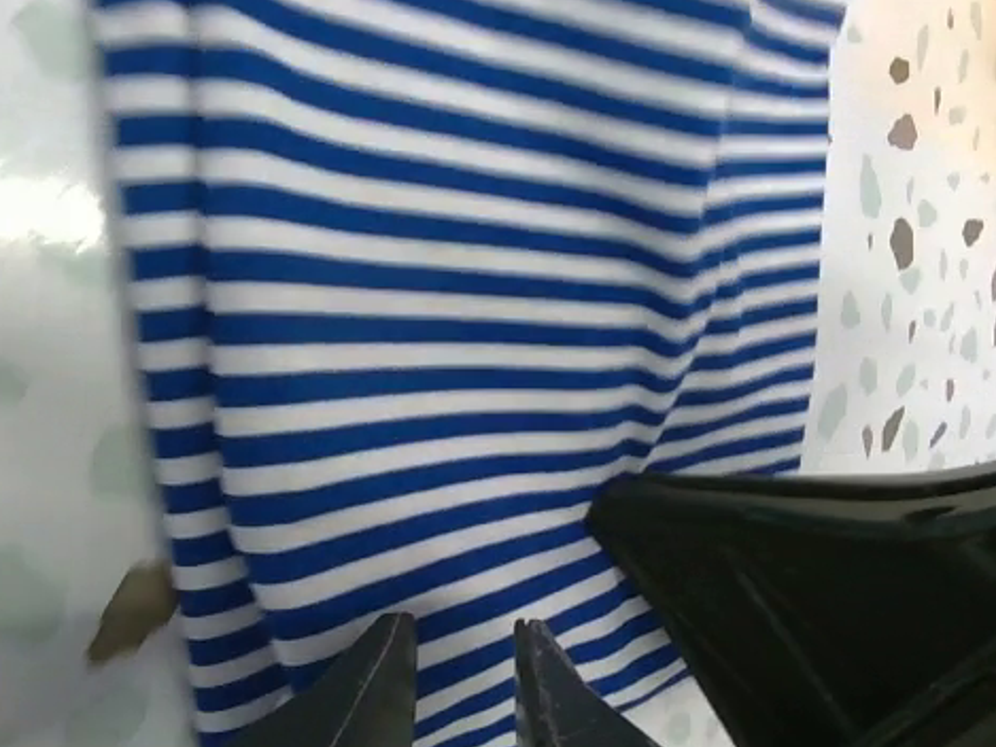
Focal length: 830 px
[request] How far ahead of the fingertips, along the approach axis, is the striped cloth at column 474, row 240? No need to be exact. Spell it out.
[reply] sixty-seven millimetres
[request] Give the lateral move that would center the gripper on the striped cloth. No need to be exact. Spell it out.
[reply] right by two millimetres
